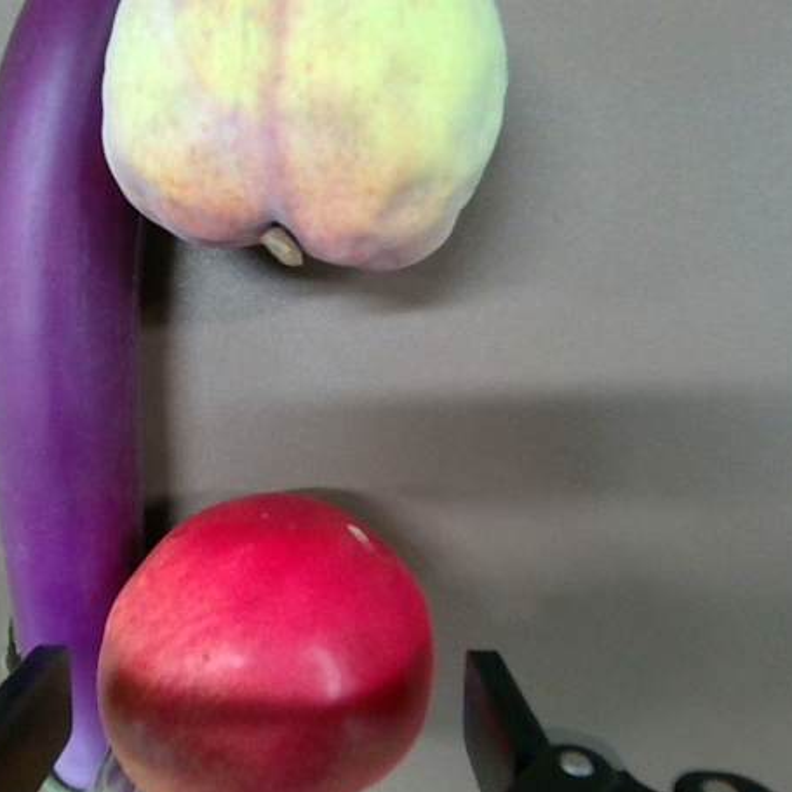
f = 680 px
(1) From the camera's view, which side of the eggplant at pixel (56, 225) should you push, left or right, to slide it toward the red apple-like fruit at pixel (265, 679)? Format: JSON
Solution: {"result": "left"}
(2) Does a tool sliding straight from the eggplant at pixel (56, 225) to the red apple-like fruit at pixel (265, 679) move toward the image's left edge? Format: JSON
Solution: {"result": "no"}
(3) If the gripper ignored the item closer to the image's top edge, which of the eggplant at pixel (56, 225) or the red apple-like fruit at pixel (265, 679) would it pick? Format: JSON
Solution: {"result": "the red apple-like fruit"}
